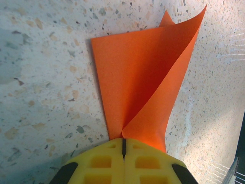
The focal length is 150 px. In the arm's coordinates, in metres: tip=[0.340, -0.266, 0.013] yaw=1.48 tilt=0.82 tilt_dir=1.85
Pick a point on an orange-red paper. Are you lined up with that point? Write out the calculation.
Orange-red paper: at (142, 84)
Spot straight below the gripper: (120, 144)
Offset right in the image ≈ 0.013 m
Offset up in the image ≈ 0.038 m
Image right, in the arm's axes = (cos(yaw), sin(yaw)) = (cos(1.48), sin(1.48)) = (0.091, 0.996)
Image up, in the arm's axes = (-sin(yaw), cos(yaw)) = (-0.996, 0.091)
Move = offset right × image right + offset up × image up = 0.013 × (0.091, 0.996) + 0.038 × (-0.996, 0.091) = (-0.037, 0.016) m
Target = tip + move = (0.340, -0.266) + (-0.037, 0.016) = (0.303, -0.250) m
Distance to move = √((-0.037)² + 0.016²) = 0.040 m
Lined up (within 0.02 m)? 0.040 ≥ 0.02, so no
